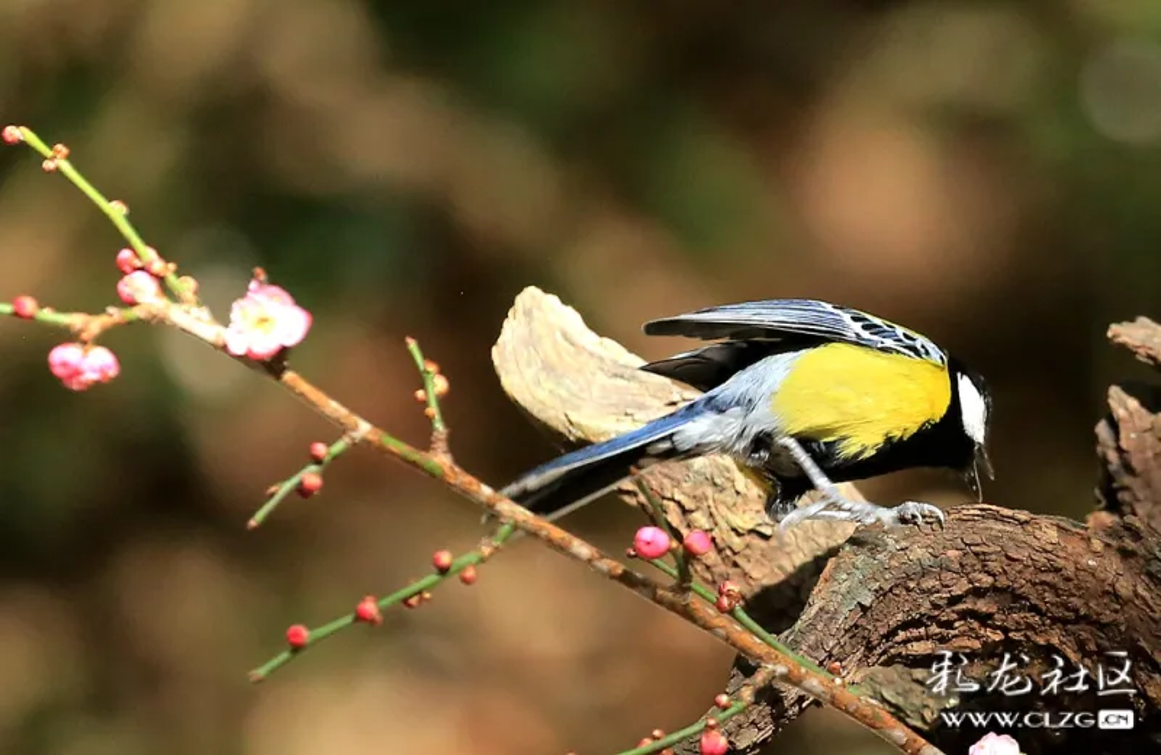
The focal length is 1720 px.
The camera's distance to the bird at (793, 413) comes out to 41 cm.
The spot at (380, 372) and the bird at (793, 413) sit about 14 cm from each other.
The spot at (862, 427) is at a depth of 42 cm.
